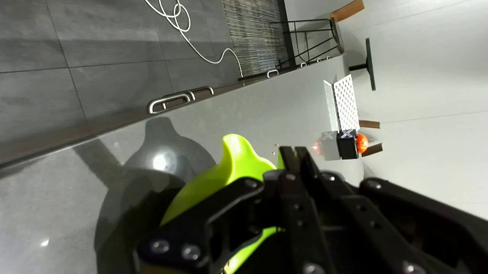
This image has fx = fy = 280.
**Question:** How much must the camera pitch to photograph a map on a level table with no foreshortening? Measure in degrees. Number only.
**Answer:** 63

